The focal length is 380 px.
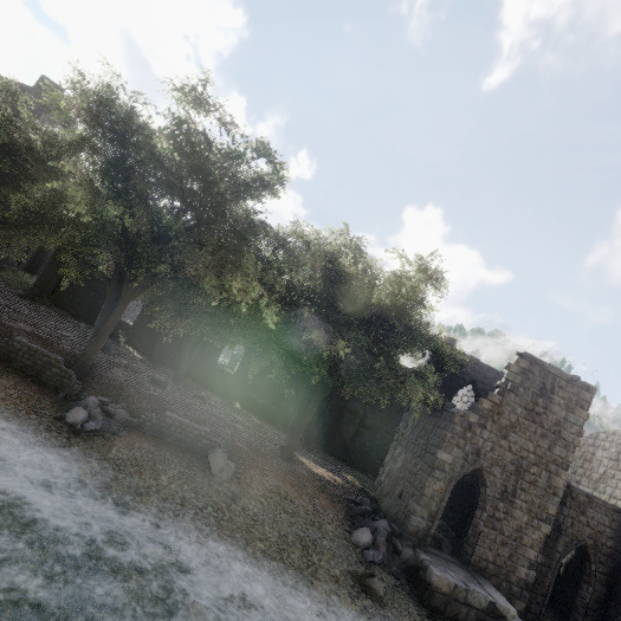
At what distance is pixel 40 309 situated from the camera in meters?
23.2

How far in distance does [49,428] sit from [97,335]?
15.0 feet

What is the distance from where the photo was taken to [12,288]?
2478cm

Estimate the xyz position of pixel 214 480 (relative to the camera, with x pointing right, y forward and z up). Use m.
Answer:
(-3.33, 13.54, -6.03)

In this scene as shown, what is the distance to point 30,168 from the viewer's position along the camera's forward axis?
54.3 ft

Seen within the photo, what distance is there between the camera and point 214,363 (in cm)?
2933

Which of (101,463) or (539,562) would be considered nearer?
(101,463)

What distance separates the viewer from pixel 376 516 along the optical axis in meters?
16.8

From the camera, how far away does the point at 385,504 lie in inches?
742

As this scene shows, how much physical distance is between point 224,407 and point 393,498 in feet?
37.4

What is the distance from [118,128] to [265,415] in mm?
21242

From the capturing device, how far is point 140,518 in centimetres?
1032

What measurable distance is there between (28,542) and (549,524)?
18.8m

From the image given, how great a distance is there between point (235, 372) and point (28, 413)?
17679 millimetres

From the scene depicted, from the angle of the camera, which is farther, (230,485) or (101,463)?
(230,485)

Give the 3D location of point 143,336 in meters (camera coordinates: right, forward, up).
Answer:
(-12.28, 28.99, -1.98)

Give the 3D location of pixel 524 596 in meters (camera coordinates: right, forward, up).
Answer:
(9.17, 15.49, -12.24)

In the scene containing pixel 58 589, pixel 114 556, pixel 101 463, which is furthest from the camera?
pixel 101 463

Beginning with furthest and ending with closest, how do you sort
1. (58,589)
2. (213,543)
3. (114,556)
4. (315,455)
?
(315,455), (213,543), (114,556), (58,589)

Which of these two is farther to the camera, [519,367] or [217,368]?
[217,368]

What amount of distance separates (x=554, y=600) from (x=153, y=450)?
2258 cm

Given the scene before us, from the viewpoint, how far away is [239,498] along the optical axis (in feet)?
43.8

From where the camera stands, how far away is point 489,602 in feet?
43.6
